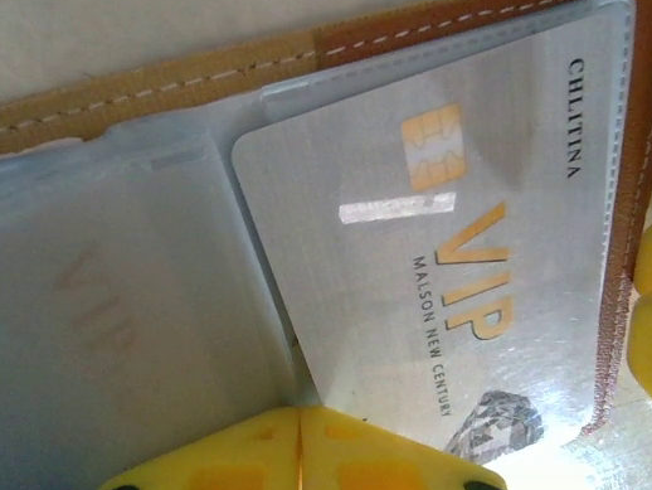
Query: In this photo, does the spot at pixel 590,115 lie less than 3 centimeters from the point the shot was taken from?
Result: No.
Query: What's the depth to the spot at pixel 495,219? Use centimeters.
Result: Roughly 8 centimeters from the viewpoint.
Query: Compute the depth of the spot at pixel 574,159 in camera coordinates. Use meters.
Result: About 0.08 meters.
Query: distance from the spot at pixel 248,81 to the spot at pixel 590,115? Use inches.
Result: About 2 inches apart.
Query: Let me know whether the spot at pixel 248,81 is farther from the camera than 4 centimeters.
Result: Yes.
